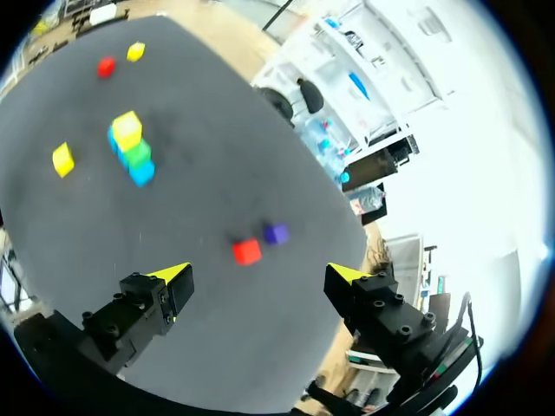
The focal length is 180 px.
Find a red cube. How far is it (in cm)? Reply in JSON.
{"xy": [247, 253], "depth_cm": 27.9}
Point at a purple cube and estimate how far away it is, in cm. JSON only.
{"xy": [276, 234], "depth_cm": 32.0}
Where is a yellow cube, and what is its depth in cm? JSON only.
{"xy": [126, 126], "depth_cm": 16.2}
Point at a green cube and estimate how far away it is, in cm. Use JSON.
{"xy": [135, 156], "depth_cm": 18.9}
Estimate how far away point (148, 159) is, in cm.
21.5
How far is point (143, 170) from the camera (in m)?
0.217
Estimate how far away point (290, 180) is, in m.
0.424
